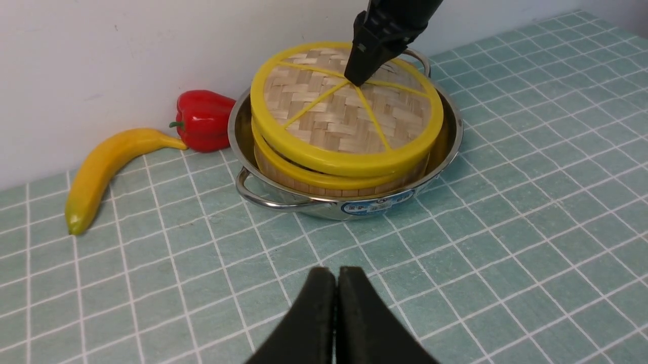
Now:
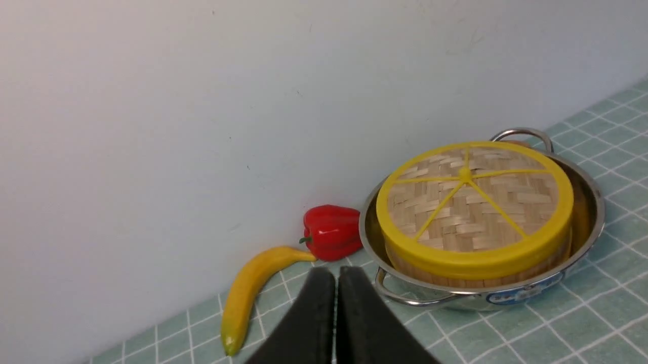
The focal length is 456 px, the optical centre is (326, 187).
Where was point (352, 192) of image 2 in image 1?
[232, 81]
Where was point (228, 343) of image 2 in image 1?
[72, 221]
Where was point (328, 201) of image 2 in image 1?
[206, 86]
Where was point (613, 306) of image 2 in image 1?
[455, 222]
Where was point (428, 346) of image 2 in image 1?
[286, 242]
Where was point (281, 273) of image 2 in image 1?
[145, 157]
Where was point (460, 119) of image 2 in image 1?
hidden
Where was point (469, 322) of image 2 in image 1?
[328, 224]
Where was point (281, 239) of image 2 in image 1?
[148, 121]
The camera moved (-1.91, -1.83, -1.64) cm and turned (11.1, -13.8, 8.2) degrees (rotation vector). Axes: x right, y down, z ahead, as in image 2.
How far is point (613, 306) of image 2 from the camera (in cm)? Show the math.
Match in image 1: (455, 222)
Lens distortion: small
With the camera's turn undone = (455, 222) rotated by (-11.1, 13.8, -8.2) degrees = (603, 292)
Parallax in y = 292 - 306 = -14 px
Pixels from centre = 292 - 187 = 105 px
Depth = (focal length × move down - pixels from centre × move ahead) / parallax = (456 × (-1.83) - 105 × (-1.64)) / (-14) = (-834.48 - (-172.2)) / (-14) = -662.28 / (-14) = 47.3 cm
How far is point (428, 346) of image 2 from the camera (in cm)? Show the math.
Match in image 1: (286, 242)
Lens distortion: small
With the camera's turn undone = (286, 242) rotated by (-11.1, 13.8, -8.2) degrees = (413, 334)
Parallax in x = 413 - 428 = -15 px
Pixels from centre = 413 - 326 = 87 px
Depth = (focal length × move right - pixels from centre × move ahead) / parallax = (456 × (-1.91) - 87 × (-1.64)) / (-15) = (-870.96 - (-142.68)) / (-15) = -728.28 / (-15) = 48.6 cm
